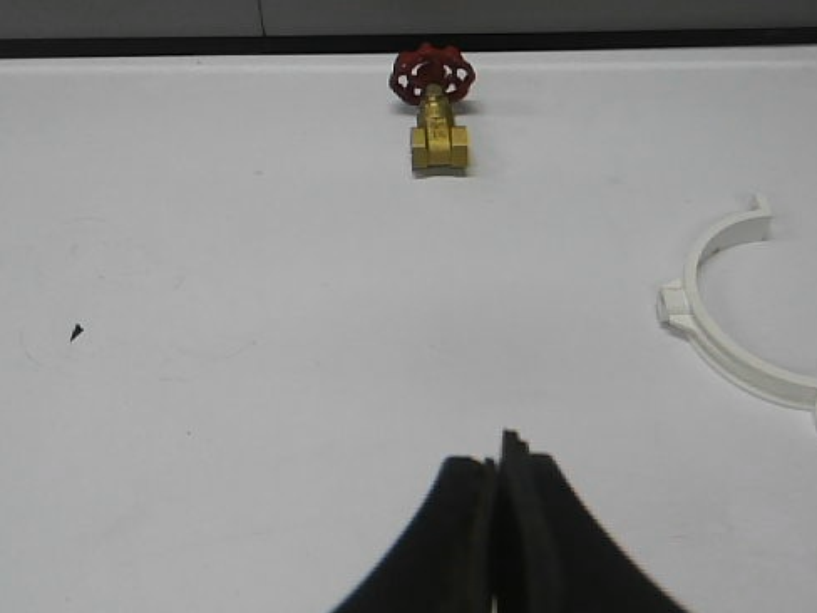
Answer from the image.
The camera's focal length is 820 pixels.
[INFO] object width the brass fitting: 3.2 centimetres
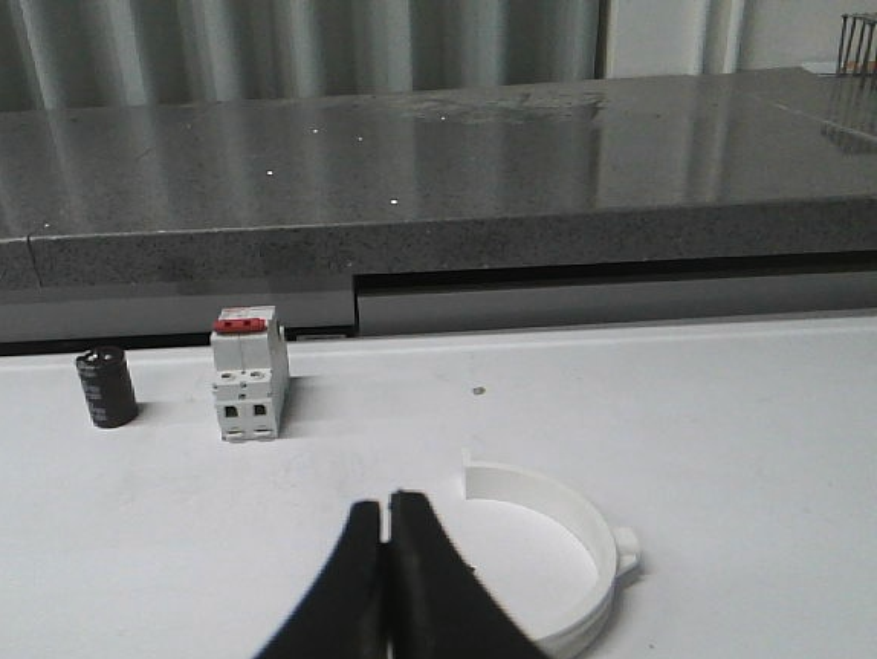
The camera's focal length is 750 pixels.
[INFO] object width the small black cylinder: 2.9 centimetres
